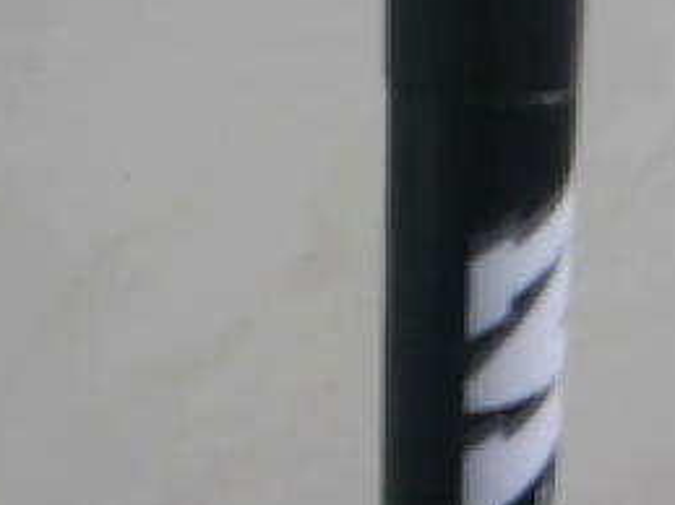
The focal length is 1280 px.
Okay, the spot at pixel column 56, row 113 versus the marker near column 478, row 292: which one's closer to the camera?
The marker near column 478, row 292
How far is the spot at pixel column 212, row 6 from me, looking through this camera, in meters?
Approx. 0.205 meters
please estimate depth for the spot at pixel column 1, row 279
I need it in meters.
Approx. 0.203 meters
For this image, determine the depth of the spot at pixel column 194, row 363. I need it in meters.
Approx. 0.202 meters
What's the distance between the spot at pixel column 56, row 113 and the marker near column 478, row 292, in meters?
Approx. 0.130 meters
